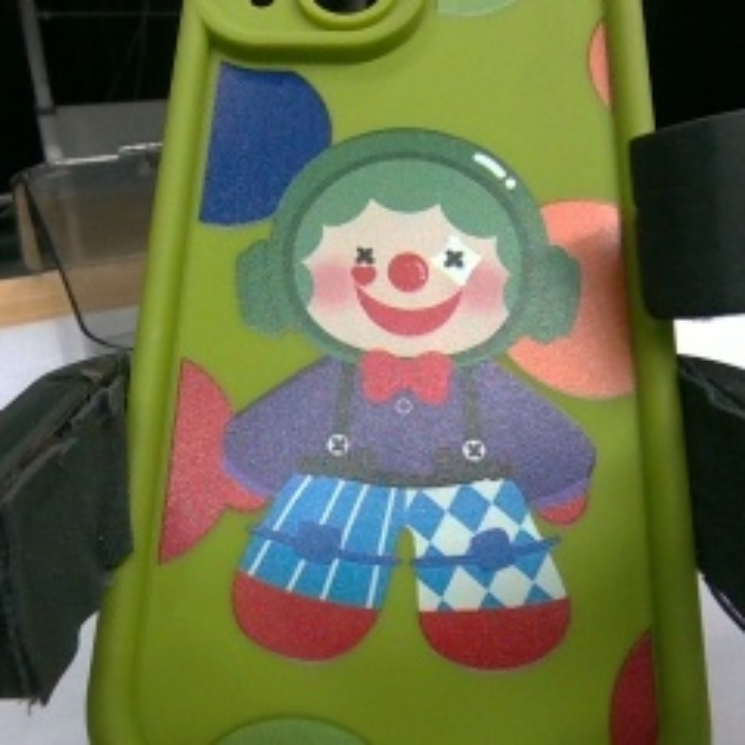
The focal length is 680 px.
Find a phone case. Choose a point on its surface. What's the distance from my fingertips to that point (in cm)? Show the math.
Where the fingertips would meet: pixel (389, 417), depth ~ 11.4 cm
Phone case: pixel (408, 578), depth ~ 9.2 cm
Forward = object depth - fingertip depth = 9.2 - 11.4 = -2.2 cm
Right of the fingertips ~ 0.1 cm
Down from the fingertips ~ 2.1 cm
Straight-line distance = sqrt(forward**2 + right**2 + down**2) = sqrt((-2.2)**2 + 0.1**2 + 2.1**2) = 3.0 cm
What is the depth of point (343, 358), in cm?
10.0
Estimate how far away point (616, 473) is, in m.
0.091
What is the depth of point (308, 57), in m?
0.107
